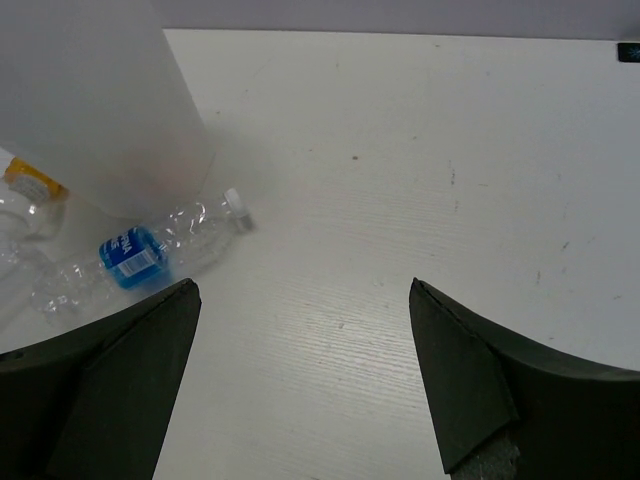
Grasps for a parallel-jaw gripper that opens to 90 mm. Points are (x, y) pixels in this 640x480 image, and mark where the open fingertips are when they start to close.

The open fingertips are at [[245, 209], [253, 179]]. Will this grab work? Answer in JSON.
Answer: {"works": false, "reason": "finger_hits_object"}

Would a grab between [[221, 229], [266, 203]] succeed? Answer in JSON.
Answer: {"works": true}

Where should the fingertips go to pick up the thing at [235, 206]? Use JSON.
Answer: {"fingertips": [[227, 221], [255, 204]]}

